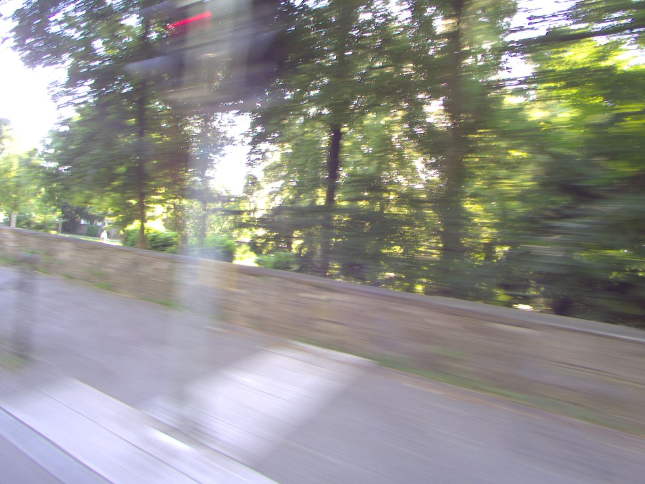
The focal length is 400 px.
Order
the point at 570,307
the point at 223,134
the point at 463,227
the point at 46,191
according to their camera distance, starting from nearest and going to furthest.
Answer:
the point at 223,134, the point at 463,227, the point at 46,191, the point at 570,307

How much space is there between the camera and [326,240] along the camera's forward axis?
7343 mm

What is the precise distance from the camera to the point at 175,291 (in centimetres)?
636

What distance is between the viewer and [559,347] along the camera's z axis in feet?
12.5

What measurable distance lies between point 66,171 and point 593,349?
1383 centimetres

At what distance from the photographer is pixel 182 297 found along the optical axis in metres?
6.26

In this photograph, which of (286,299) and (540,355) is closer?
(540,355)

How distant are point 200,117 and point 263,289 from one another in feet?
9.74

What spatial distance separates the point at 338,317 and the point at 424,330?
3.42 feet

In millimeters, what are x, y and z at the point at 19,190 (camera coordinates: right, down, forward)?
(-11639, -1892, 14696)

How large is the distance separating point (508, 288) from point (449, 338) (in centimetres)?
322

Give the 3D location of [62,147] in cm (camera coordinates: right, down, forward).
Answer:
(-807, -283, 1200)

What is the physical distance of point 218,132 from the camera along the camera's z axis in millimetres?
2716

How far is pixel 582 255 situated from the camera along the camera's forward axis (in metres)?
5.48

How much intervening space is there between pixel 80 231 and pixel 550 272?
70.0 metres

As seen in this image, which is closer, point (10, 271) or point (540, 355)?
point (540, 355)

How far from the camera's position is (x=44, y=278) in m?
7.97

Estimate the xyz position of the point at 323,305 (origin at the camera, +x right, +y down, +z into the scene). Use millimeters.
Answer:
(2, 770, 4997)

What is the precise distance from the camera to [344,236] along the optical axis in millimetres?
7397

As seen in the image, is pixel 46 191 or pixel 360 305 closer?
pixel 360 305

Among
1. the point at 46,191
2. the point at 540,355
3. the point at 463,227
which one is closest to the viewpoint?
the point at 540,355

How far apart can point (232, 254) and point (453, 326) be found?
18574mm

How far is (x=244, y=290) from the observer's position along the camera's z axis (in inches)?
222
